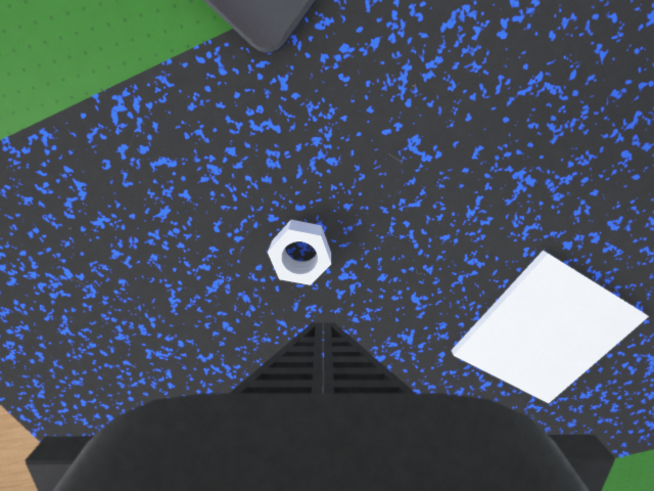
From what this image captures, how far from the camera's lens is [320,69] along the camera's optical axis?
17.0 centimetres

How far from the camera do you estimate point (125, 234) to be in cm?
20.6

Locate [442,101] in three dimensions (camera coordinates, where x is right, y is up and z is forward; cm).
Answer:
(6.1, 7.5, 17.6)

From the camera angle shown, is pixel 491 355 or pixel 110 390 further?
pixel 110 390

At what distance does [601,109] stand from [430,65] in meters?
0.095

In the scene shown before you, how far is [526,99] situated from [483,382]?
0.195m

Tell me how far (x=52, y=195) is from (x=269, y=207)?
0.413 feet

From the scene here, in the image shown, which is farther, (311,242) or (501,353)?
(501,353)

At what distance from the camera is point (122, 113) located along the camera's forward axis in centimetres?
17.8

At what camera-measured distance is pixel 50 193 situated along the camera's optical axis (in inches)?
7.71

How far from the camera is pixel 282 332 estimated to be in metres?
0.235

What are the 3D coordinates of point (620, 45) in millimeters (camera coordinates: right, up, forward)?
(144, 98, 166)

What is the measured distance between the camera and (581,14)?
0.527 feet

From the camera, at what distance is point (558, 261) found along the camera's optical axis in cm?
20.7

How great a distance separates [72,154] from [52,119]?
1.9 centimetres

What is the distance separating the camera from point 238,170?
0.624ft
